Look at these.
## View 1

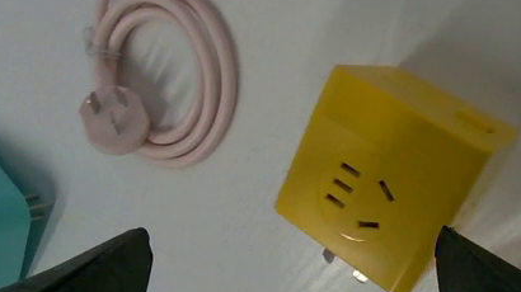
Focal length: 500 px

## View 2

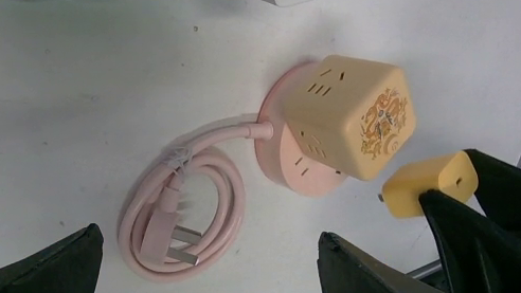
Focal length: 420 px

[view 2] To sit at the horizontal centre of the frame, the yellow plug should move left.
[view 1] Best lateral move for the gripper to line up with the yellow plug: right.
